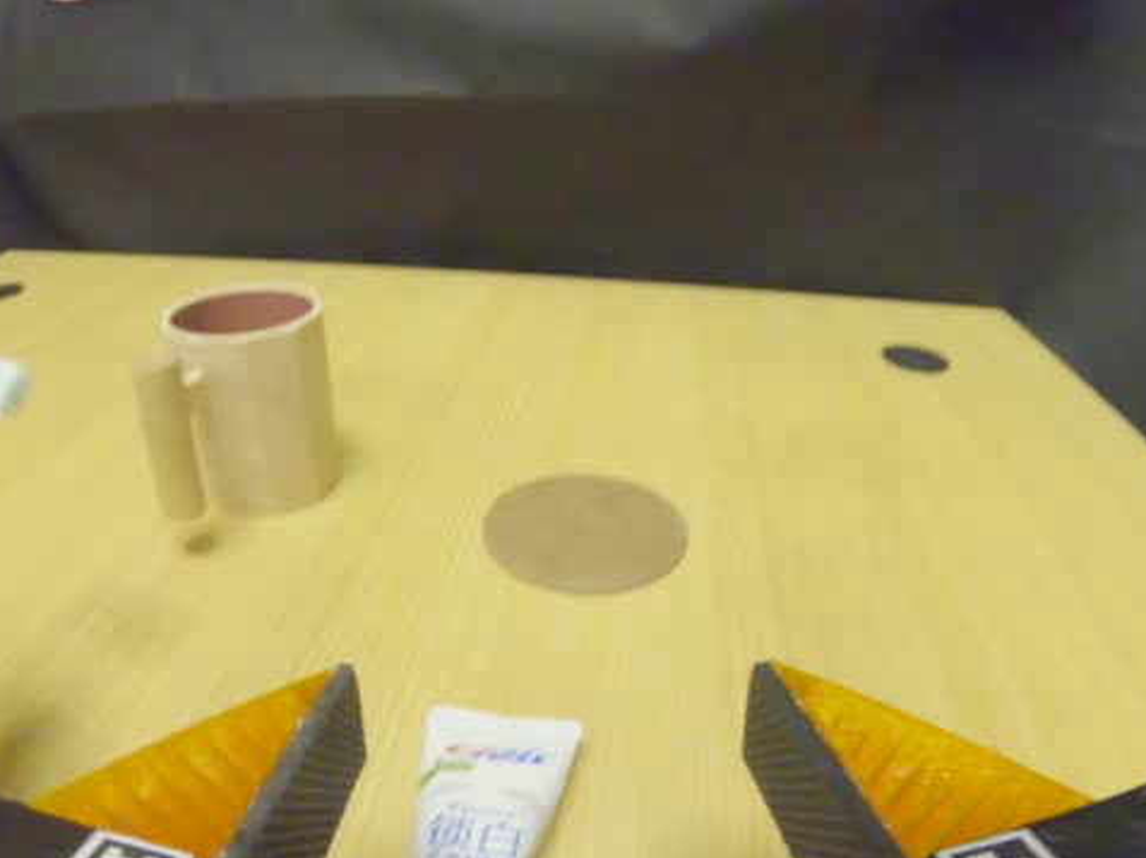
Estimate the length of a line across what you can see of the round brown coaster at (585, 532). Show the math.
Real size ~ 9.2 cm
Opposite edges: (484, 534), (688, 534)
Size in pixels = 688 - 484 = 204 px
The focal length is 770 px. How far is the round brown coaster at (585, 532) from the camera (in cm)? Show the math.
Distance from the camera = focal length * real size / size in pixels = 770 * 9.2 / 204 = 34.7 cm
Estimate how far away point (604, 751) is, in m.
0.216
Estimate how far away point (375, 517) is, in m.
0.342
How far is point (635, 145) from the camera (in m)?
0.662
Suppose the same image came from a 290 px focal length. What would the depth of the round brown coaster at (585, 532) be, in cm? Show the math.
Distance from the camera = focal length * real size / size in pixels = 290 * 9.2 / 204 = 13.1 cm
